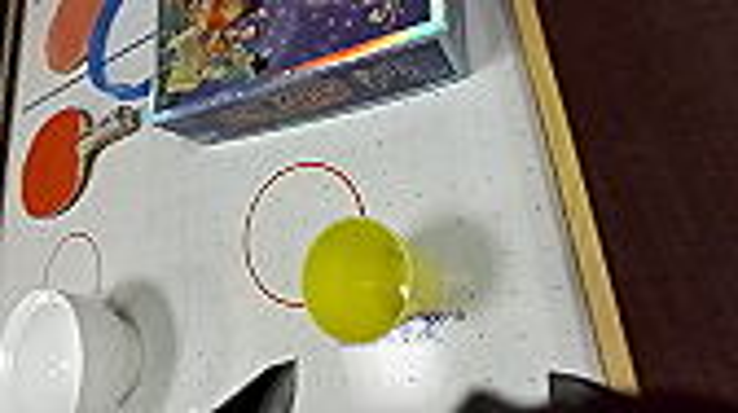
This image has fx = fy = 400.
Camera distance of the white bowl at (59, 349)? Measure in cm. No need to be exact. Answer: Approximately 41 centimetres
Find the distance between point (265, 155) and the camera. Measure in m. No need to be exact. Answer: Approximately 0.37 metres
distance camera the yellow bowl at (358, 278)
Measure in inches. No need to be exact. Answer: Approximately 11 inches
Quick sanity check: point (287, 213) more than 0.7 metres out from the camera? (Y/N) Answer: N
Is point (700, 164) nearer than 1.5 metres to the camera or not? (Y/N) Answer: Y
